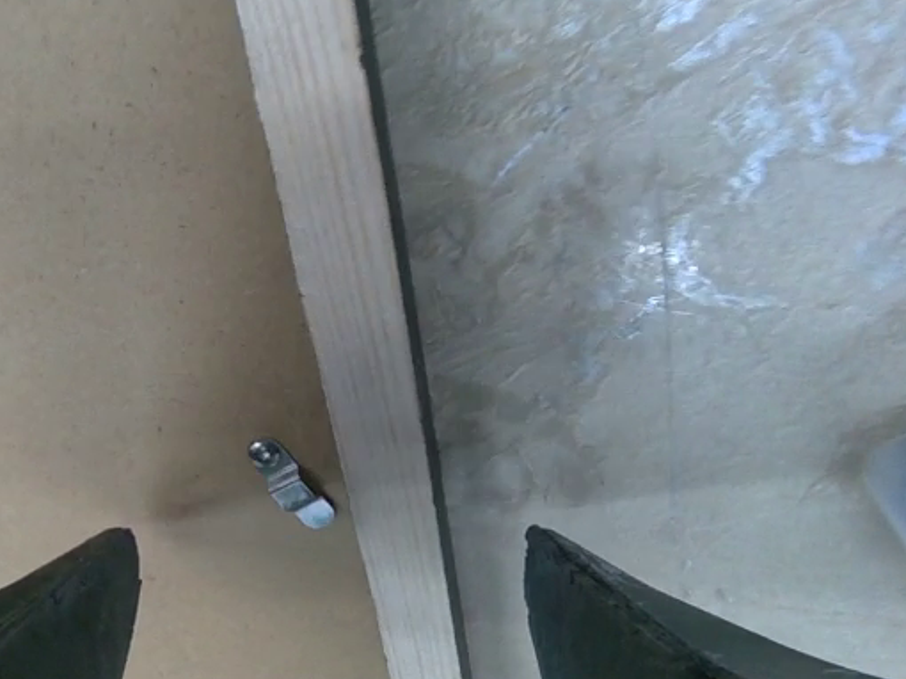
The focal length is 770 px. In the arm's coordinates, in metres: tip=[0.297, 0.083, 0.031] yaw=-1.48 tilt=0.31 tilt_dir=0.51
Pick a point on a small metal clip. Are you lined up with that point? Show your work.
Small metal clip: at (292, 493)
Spot straight below the gripper: (342, 497)
Error right in the image ≈ -0.011 m
Error up in the image ≈ 0.001 m
Image right, in the arm's axes = (cos(yaw), sin(yaw)) = (cos(-1.48), sin(-1.48)) = (0.091, -0.996)
Image up, in the arm's axes = (-sin(yaw), cos(yaw)) = (0.996, 0.091)
Move = error right × image right + error up × image up = -0.011 × (0.091, -0.996) + 0.001 × (0.996, 0.091) = (0.000, 0.011) m
Target = tip + move = (0.297, 0.083) + (0.000, 0.011) = (0.297, 0.094) m
Length of the move = √(0.000² + 0.011²) = 0.011 m
Lined up (within 0.02 m)? 0.011 < 0.02, so yes
